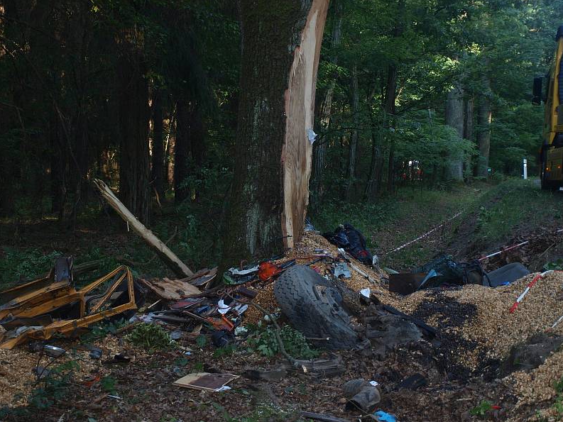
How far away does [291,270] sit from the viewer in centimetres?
649

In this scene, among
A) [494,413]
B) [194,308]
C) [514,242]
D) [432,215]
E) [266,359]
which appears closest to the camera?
[494,413]

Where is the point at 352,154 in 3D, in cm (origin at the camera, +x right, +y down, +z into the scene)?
(277, -219, 2153)

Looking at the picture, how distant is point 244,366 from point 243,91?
12.9 feet

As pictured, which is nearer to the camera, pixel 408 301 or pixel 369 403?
pixel 369 403

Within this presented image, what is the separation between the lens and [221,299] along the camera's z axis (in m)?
6.81

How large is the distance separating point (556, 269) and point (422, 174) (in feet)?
69.7

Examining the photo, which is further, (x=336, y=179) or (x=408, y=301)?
(x=336, y=179)

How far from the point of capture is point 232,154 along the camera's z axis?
1639cm

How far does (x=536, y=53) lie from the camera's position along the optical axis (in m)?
21.6

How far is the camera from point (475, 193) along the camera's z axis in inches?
1088

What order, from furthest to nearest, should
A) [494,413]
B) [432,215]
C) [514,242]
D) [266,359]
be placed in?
[432,215] → [514,242] → [266,359] → [494,413]

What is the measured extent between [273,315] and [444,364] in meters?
1.96

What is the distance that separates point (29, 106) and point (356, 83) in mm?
11143

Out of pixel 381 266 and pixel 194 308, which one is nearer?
pixel 194 308

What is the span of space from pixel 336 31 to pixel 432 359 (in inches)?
547

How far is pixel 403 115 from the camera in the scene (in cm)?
1945

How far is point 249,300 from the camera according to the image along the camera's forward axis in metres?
6.73

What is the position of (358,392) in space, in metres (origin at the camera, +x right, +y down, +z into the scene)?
(0.66, 1.55, 4.72)

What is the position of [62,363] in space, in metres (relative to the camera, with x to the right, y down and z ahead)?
(-2.00, 1.39, 5.03)

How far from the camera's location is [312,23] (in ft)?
25.3

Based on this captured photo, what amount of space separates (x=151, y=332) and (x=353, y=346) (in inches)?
83.4

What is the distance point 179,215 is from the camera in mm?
14248
